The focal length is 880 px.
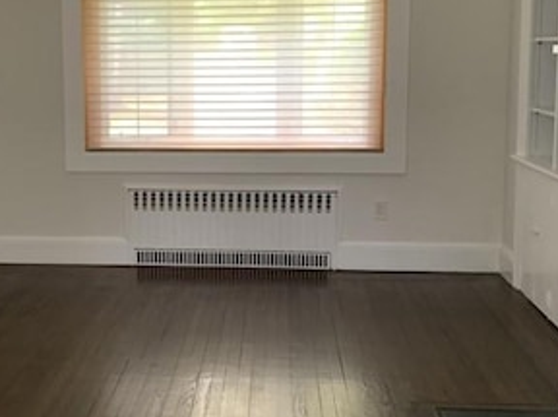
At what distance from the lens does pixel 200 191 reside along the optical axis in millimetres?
5428

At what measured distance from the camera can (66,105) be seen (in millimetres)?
5339

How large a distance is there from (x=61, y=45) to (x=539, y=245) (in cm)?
296

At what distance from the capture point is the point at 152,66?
17.6 feet

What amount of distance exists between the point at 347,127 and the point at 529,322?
1.59m

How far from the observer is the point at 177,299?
479 centimetres

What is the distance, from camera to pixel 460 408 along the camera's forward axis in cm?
341

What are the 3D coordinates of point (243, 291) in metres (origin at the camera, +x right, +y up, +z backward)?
(-0.21, -0.47, -4.98)

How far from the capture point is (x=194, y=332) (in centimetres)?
425

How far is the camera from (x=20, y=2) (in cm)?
524

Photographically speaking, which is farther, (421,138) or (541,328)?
(421,138)

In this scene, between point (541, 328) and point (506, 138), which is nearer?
point (541, 328)

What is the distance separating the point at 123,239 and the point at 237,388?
2170 mm

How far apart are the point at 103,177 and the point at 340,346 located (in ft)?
6.78

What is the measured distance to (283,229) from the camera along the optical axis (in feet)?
17.9

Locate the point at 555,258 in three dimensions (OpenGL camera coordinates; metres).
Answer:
(1.31, -0.24, -4.41)

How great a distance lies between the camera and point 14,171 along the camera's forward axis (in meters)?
5.43

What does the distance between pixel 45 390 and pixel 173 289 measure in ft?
5.16

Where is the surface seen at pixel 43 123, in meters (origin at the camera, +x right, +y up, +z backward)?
(-1.47, 0.53, -5.37)

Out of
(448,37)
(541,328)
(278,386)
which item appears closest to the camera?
(278,386)

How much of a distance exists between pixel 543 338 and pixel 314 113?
189 cm

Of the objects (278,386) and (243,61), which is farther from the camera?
(243,61)

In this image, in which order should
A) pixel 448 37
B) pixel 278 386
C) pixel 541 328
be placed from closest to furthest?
pixel 278 386 < pixel 541 328 < pixel 448 37
